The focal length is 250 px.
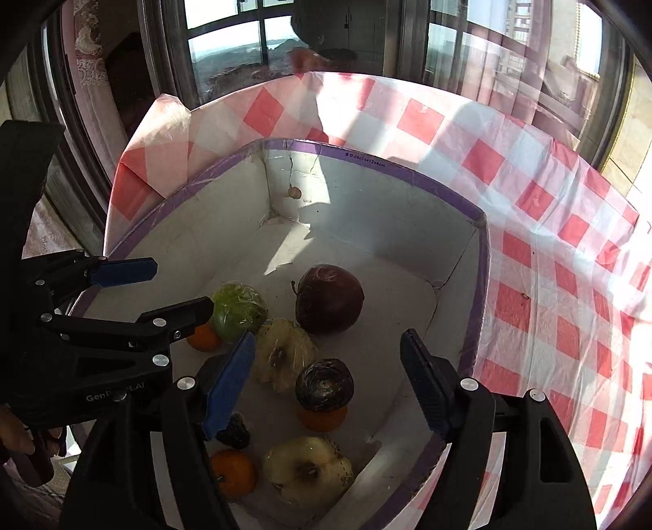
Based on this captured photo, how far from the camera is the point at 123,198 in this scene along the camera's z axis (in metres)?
0.158

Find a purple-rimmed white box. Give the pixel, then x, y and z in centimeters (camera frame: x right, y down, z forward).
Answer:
(366,157), at (3.6, -10.5, 21.3)

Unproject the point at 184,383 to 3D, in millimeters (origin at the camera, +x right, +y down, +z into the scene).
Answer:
(-47, 37, 67)

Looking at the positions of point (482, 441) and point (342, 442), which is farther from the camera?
point (342, 442)

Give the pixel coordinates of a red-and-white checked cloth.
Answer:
(549, 285)

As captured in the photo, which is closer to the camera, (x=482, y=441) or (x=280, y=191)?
(x=482, y=441)

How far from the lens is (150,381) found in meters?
0.066

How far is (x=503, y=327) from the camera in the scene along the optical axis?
233 mm

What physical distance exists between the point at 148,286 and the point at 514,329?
39.9cm

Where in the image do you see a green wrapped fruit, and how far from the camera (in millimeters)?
[238, 311], 207 millimeters

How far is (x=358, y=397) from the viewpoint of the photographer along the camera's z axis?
202 mm

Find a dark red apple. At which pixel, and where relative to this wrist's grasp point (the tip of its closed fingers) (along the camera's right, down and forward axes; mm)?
(329, 299), offset (0, -14, 69)

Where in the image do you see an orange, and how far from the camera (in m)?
(322, 417), 0.167 m

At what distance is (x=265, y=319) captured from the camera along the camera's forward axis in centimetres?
22.5

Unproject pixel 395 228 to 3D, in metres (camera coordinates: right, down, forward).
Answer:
(0.069, -0.043, 0.246)

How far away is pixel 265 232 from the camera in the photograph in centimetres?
31.5

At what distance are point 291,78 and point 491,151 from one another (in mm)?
305

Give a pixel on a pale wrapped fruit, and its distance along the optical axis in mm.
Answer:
(285, 353), 195 mm

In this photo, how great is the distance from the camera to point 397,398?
193mm

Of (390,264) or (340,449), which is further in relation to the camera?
(390,264)

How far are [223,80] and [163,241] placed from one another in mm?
1454

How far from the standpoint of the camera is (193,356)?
222 mm

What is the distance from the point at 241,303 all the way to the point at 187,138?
0.166 m
